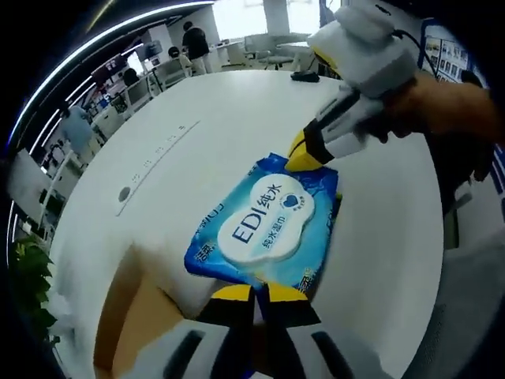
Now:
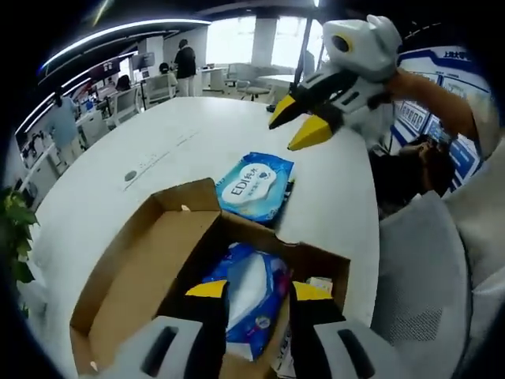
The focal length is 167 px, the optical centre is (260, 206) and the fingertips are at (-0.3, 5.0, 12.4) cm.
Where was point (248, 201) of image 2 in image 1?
[264, 260]
